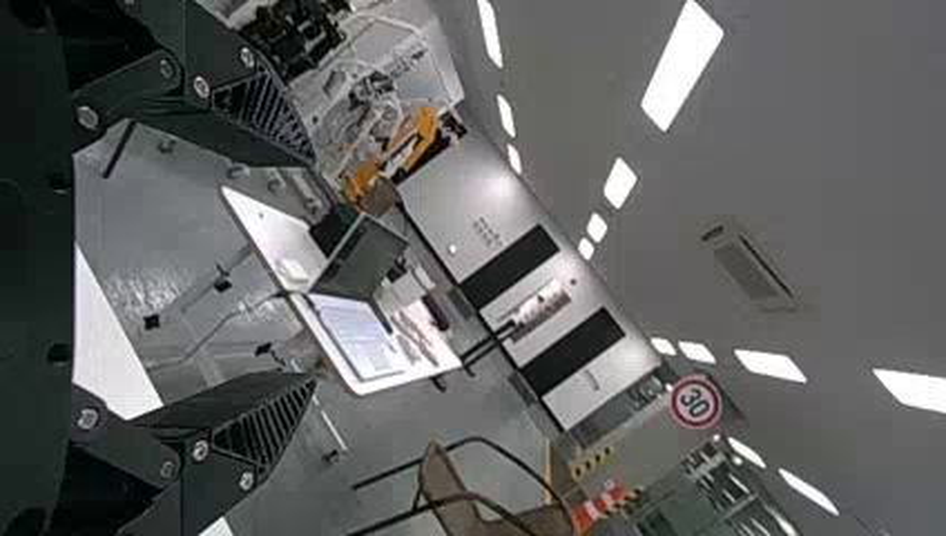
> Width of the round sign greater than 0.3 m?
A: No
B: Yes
B
